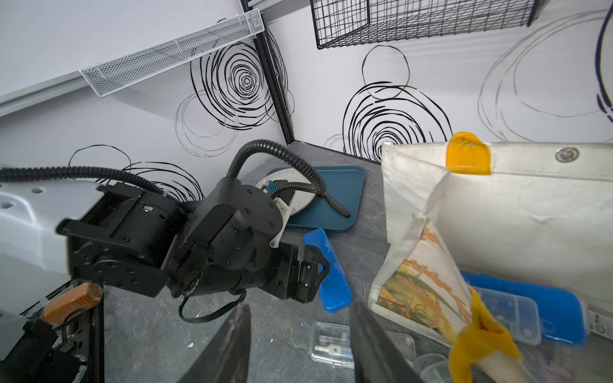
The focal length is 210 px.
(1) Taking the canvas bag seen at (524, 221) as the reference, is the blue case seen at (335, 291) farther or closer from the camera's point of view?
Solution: farther
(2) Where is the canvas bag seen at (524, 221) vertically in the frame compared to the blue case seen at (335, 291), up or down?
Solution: up
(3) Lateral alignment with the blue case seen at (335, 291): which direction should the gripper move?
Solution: right
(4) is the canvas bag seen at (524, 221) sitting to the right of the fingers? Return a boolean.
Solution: True
